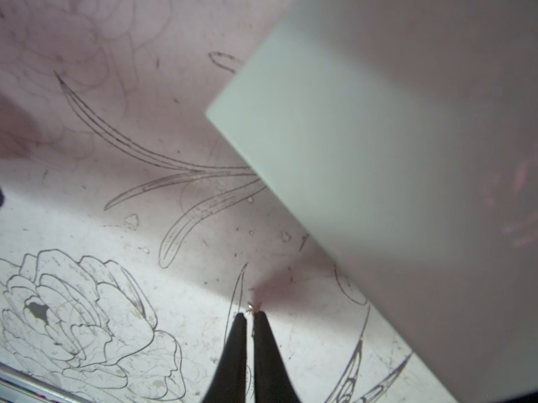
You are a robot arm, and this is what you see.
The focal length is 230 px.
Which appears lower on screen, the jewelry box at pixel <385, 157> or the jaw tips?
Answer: the jaw tips
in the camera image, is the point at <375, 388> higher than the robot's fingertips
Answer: no
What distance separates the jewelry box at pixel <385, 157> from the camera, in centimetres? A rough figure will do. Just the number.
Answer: 4
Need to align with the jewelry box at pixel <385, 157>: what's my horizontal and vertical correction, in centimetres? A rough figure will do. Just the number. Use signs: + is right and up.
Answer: (2, 8)
